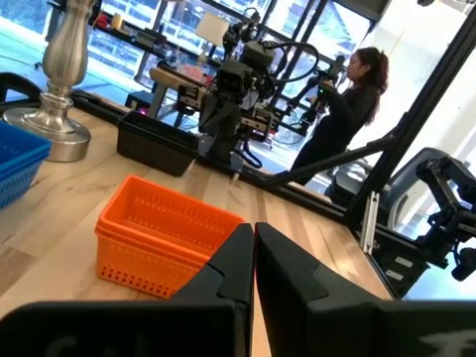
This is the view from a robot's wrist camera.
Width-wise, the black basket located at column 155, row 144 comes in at 0.145 metres.
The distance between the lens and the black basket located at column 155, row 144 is 0.597 metres.
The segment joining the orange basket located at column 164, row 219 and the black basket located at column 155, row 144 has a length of 0.252 metres.
